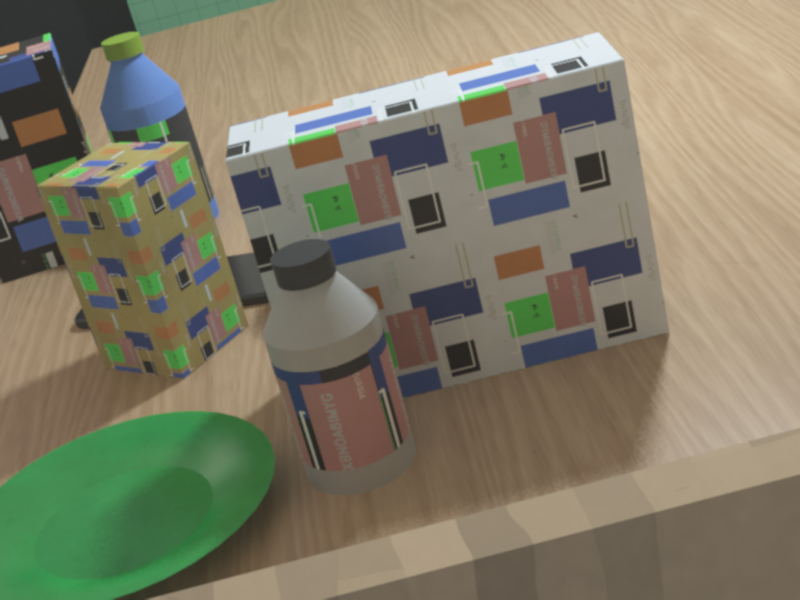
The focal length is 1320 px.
Query: how far the plate at pixel (129, 505) from the box at pixel (470, 209)
Tell me briefly.
Result: Estimated: 9.4 inches.
Query: How far apart are pixel (276, 476) and pixel (233, 211) in real space, point to point? Tell me briefly.
Result: The distance is about 16.5 inches.
Query: Okay, pixel (276, 476) versus pixel (652, 1): which one's closer to the camera? Tell me briefly.
Result: Looks like pixel (276, 476).
Query: what depth is pixel (413, 298) at
Tell me briefly.
Result: Maybe 28.2 inches.
Query: ok so pixel (439, 66) and the box at pixel (470, 209), which one is further away from the camera in this shot
Tell me briefly.
Result: Pixel (439, 66) sits farther back.
Query: Is pixel (199, 334) in front of the plate at pixel (129, 505), as seen from the camera?
Result: nope
